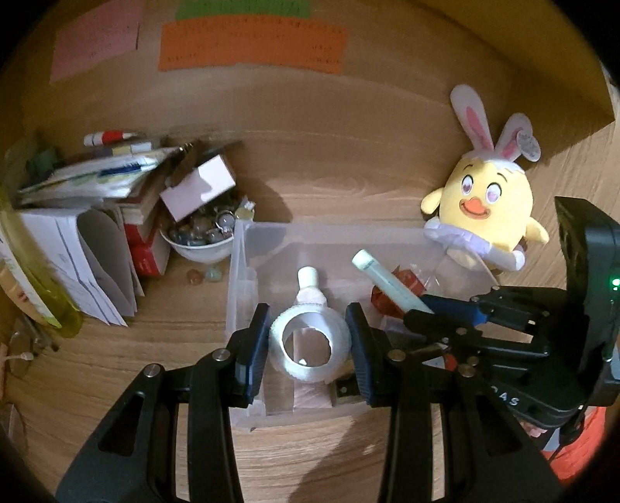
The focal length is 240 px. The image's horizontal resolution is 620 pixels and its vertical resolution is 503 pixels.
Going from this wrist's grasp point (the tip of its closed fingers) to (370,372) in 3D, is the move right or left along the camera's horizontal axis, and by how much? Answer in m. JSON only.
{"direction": "right", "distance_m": 0.021}

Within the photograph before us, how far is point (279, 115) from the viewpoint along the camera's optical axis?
0.789 feet

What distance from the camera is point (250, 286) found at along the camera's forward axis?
22.5 cm

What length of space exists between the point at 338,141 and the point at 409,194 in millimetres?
157

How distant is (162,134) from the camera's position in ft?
0.701

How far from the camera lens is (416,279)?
0.243 meters

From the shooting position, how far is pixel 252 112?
23.1 cm

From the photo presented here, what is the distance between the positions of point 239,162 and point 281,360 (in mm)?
243

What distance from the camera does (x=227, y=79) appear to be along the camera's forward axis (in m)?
0.196

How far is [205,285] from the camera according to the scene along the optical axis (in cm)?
23.9

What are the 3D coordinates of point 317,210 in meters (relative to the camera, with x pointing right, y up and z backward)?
(0.012, 0.058, -0.342)

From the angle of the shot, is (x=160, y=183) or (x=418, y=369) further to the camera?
(x=160, y=183)

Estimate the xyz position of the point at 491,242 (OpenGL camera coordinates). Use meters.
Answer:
(0.238, 0.011, -0.244)

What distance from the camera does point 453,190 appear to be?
0.299 metres

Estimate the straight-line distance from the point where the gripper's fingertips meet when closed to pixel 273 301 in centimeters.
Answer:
11.3

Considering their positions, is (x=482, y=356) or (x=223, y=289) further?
(x=223, y=289)

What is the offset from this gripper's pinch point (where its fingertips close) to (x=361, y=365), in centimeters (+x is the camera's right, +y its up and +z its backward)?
(2.0, -0.9, 4.9)

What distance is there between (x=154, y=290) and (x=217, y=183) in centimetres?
13.7

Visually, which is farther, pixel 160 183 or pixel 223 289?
pixel 223 289

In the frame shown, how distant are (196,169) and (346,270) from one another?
0.188m

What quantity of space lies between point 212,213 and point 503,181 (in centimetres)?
36.0

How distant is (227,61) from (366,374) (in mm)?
287

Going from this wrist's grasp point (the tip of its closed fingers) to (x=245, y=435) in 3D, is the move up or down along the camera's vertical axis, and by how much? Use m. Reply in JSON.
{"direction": "down", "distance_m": 0.108}

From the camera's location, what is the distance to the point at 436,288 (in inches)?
11.02

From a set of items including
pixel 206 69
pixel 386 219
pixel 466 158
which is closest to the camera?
pixel 206 69

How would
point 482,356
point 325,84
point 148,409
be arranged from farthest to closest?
point 325,84
point 482,356
point 148,409

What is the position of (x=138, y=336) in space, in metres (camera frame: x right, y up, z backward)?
(-0.167, -0.084, -0.176)
